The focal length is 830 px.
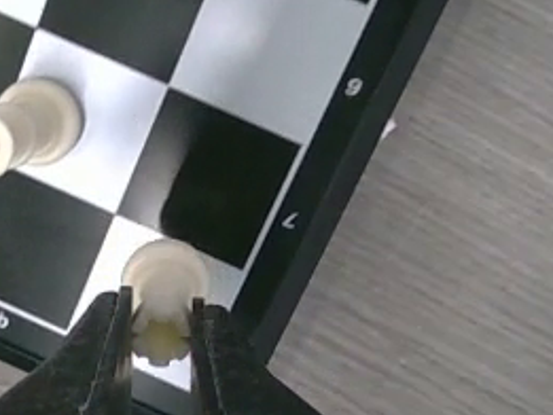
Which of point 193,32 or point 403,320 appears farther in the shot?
point 403,320

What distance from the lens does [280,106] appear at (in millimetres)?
178

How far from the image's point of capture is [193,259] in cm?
16.3

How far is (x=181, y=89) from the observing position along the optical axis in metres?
0.177

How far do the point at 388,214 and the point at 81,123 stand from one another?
0.244 feet

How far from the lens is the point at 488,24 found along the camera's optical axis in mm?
189

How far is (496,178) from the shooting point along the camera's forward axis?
7.75 inches

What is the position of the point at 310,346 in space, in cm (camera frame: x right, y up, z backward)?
(0.8, -3.4, -20.7)

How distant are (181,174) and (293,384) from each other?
6.4 cm

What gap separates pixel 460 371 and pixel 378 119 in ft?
0.228

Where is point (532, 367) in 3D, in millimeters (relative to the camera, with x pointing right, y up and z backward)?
(61, -39, -207)

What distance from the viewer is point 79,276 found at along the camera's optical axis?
0.616 ft

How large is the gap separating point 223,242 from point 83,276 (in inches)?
1.32

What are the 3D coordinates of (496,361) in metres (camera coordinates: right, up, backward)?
(0.052, -0.037, -0.207)

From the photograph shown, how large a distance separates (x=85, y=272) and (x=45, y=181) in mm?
23

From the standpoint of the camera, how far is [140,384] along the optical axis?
0.631 feet

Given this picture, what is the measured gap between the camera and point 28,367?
193 mm

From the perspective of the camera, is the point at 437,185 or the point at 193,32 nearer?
the point at 193,32

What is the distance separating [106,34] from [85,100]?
0.049 ft

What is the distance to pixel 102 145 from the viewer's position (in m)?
0.181
